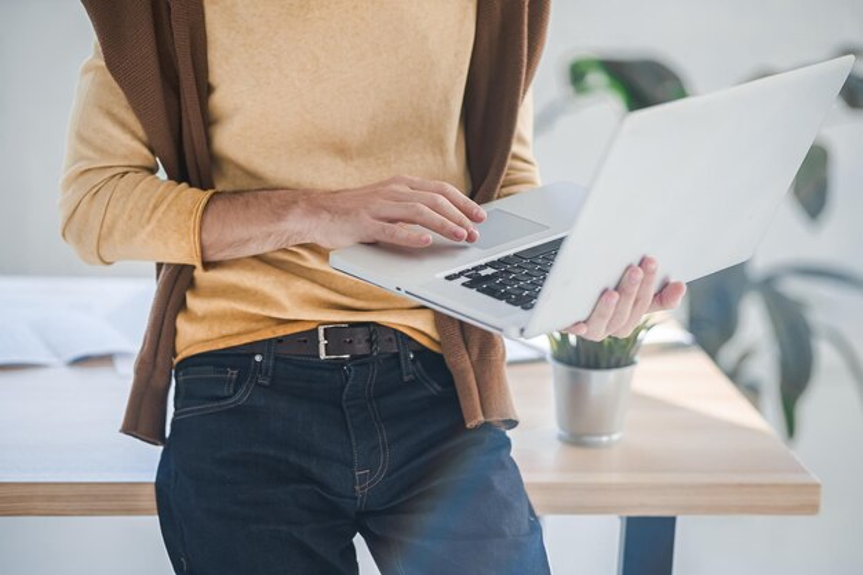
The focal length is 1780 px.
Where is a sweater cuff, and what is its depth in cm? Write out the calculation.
Pixel: (197, 230)
Endpoints: (197, 270), (204, 190)
Size in the image = √((204 - 197)² + (270 - 190)²) = 80 px
Real size ≈ 7.5 cm
Distance = focal length × real size / size in the image = 1780 × 7.5 / 80 = 166.9 cm
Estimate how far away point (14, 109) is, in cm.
239.9
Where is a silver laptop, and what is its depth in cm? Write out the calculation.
Pixel: (623, 214)
Endpoints: (417, 301), (851, 65)
Size in the image = √((851 - 417)² + (301 - 65)²) = 494 px
Real size ≈ 41.7 cm
Distance = focal length × real size / size in the image = 1780 × 41.7 / 494 = 150.3 cm
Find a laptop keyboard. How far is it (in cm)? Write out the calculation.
Pixel: (512, 275)
Endpoints: (445, 279), (553, 262)
Size in the image = √((553 - 445)² + (279 - 262)²) = 109 px
Real size ≈ 9.5 cm
Distance = focal length × real size / size in the image = 1780 × 9.5 / 109 = 155.1 cm
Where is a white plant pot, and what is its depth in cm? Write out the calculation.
Pixel: (590, 403)
Endpoints: (583, 368), (597, 446)
Size in the image = √((597 - 583)² + (446 - 368)²) = 79 px
Real size ≈ 8.2 cm
Distance = focal length × real size / size in the image = 1780 × 8.2 / 79 = 184.8 cm
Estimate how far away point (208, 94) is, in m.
1.713
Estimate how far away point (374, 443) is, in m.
1.640
